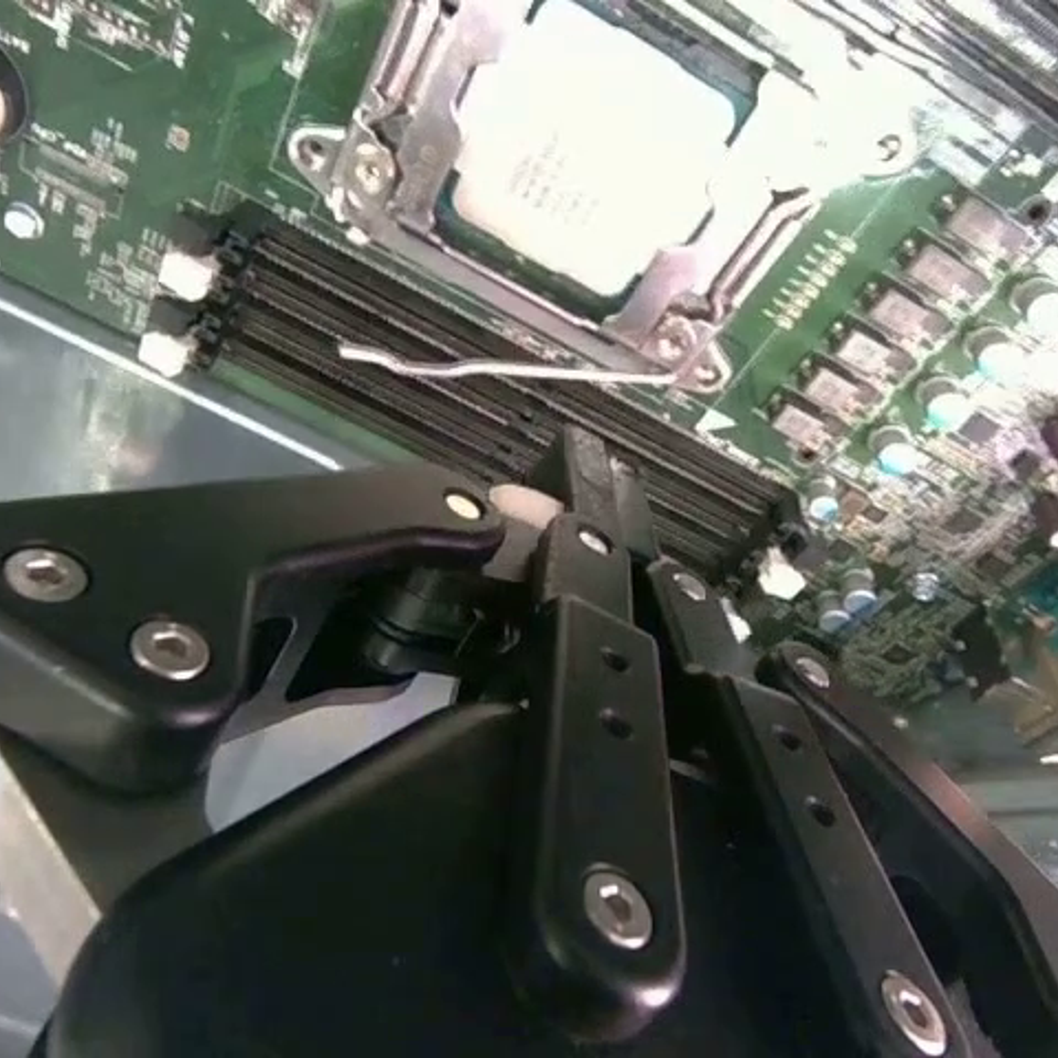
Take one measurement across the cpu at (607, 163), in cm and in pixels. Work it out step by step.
Actual size ≈ 4.9 cm
Endpoints: (475, 81), (698, 220)
Size in pixels = √((698 - 475)² + (220 - 81)²) = 263 px
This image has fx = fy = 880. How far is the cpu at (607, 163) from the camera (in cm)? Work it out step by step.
Distance = focal length · actual size / size in pixels = 880 · 4.9 / 263 = 16.4 cm
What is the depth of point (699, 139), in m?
0.158
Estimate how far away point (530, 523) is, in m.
0.124
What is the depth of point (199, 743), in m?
0.068
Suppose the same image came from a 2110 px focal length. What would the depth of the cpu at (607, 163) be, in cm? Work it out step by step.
Distance = focal length · actual size / size in pixels = 2110 · 4.9 / 263 = 39.3 cm
